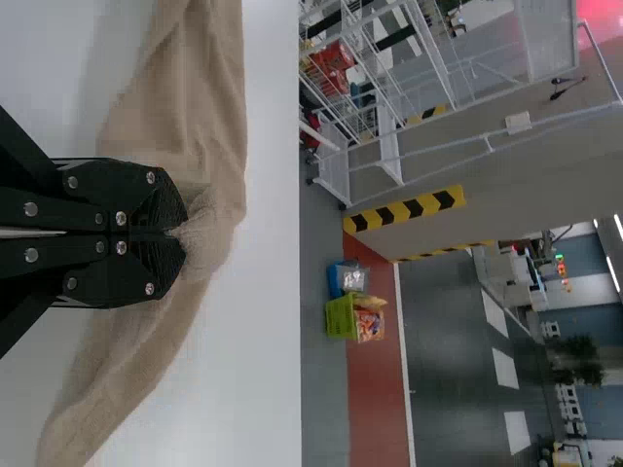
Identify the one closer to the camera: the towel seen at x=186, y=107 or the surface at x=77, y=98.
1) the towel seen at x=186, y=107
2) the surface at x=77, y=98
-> 2)
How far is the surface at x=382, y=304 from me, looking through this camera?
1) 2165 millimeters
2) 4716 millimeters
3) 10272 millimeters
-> 1)
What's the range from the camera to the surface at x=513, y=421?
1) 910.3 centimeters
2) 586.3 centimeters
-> 2)
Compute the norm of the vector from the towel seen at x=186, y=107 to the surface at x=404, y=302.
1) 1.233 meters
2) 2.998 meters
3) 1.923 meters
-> 2)
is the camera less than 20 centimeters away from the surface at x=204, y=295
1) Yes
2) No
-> 2)
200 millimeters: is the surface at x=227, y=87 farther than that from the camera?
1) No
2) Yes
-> 2)
